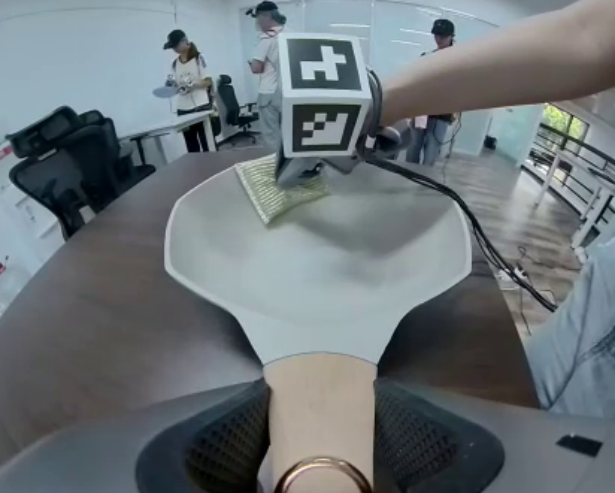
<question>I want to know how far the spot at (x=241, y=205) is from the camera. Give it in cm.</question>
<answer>31.1 cm.</answer>
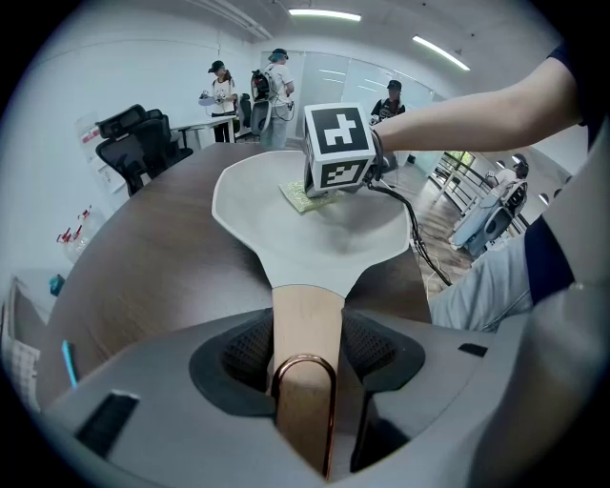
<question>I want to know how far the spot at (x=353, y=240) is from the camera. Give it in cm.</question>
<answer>27.1 cm.</answer>
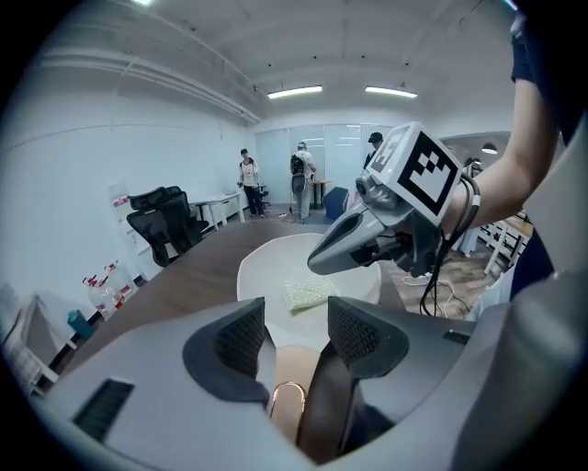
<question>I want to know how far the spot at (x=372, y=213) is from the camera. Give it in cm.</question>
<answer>13.6 cm.</answer>
